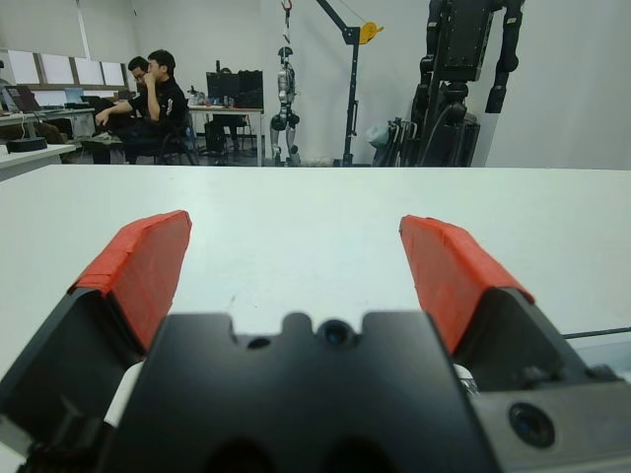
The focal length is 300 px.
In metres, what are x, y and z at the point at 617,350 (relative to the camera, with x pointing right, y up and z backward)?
(0.199, -0.064, -0.176)

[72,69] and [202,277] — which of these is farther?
[72,69]

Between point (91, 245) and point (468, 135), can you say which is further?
point (468, 135)

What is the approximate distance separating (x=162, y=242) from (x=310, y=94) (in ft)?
9.312

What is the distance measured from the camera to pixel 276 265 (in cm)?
28.2

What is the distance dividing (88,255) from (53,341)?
0.282 meters

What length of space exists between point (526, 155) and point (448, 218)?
2.371 m

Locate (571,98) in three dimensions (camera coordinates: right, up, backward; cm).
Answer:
(191.1, 104.3, -200.5)

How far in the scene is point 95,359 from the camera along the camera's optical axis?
7.2cm

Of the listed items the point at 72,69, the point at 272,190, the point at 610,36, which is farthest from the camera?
the point at 72,69

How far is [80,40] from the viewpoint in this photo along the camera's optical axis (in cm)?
377.7

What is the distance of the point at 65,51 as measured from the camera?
3665 millimetres

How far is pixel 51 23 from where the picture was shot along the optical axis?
3.466 m

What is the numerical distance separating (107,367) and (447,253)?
0.334 feet

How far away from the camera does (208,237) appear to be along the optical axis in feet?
1.102

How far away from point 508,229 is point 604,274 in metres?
0.110

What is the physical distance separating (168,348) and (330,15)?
8.098 feet

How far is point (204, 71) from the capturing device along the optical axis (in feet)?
13.732

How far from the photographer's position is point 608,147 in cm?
208.2

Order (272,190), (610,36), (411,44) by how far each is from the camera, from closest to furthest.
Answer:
(272,190), (610,36), (411,44)

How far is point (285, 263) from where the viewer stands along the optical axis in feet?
0.940

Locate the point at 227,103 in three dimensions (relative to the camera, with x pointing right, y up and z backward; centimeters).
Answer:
(-73.8, 153.1, -315.5)
